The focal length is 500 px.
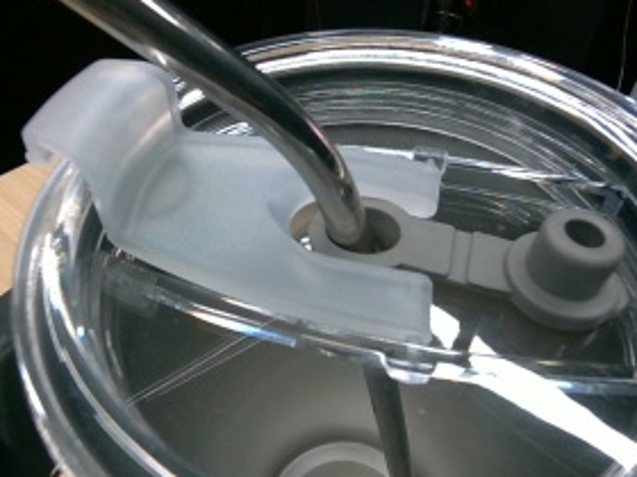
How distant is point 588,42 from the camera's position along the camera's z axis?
157.3 cm

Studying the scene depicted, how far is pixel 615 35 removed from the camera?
1.60m

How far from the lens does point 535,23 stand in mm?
1627

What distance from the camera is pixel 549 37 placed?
1.62 m

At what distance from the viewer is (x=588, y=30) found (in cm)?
155.5

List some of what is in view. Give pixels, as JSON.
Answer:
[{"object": "bent metal straw", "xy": [208, 62]}, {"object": "clear lid", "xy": [308, 250]}]

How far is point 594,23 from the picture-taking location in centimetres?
153.1

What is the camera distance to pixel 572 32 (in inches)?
62.34
